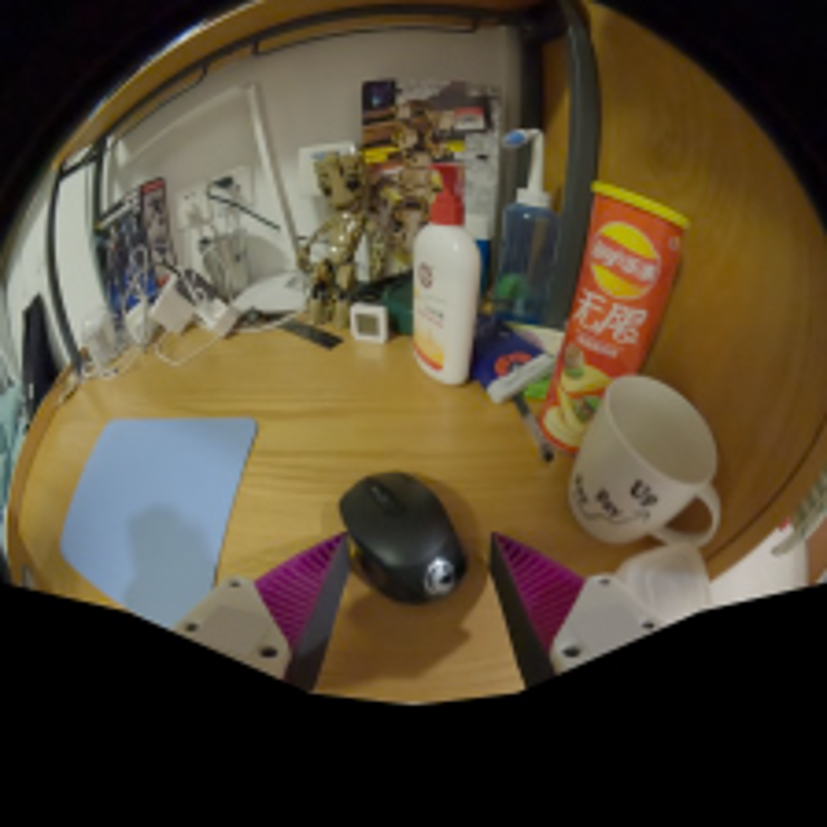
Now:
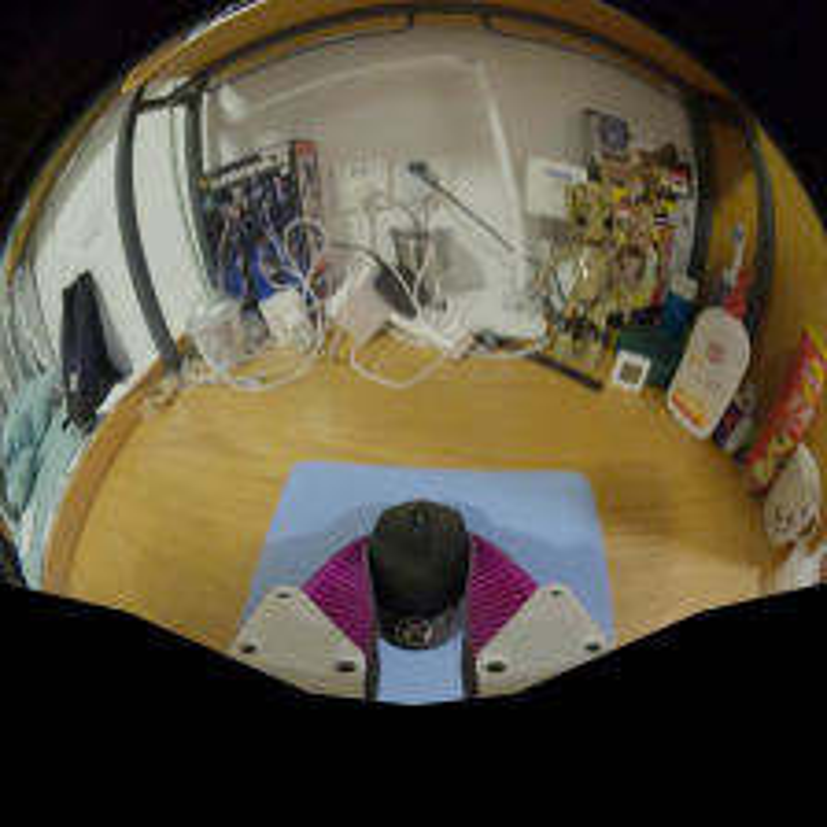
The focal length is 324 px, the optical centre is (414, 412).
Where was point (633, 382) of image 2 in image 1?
[374, 333]
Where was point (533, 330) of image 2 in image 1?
[296, 302]
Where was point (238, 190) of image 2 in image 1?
[112, 228]
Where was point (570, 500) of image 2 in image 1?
[232, 440]
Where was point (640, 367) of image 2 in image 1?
[375, 316]
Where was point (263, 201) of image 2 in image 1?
[126, 234]
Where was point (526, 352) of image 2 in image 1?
[281, 322]
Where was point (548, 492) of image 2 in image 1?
[219, 434]
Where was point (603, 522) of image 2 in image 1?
[251, 462]
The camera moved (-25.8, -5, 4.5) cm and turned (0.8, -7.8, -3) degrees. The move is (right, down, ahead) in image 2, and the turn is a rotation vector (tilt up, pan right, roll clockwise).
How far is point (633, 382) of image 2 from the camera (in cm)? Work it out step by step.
In image 1: (374, 333)
Lens distortion: too large to triangulate
Depth by eye ≈ 32.6 cm
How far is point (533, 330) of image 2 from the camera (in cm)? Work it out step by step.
In image 1: (296, 302)
Lens distortion: too large to triangulate
Depth by eye ≈ 40.1 cm
